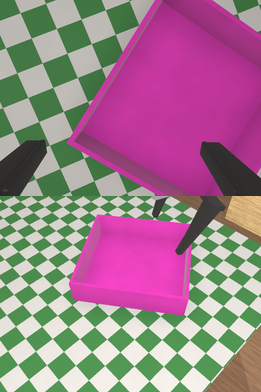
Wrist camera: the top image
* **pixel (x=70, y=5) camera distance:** 25cm
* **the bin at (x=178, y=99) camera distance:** 26cm
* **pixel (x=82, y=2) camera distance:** 25cm
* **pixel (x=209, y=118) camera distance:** 27cm
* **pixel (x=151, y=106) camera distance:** 26cm
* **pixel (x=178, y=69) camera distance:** 26cm
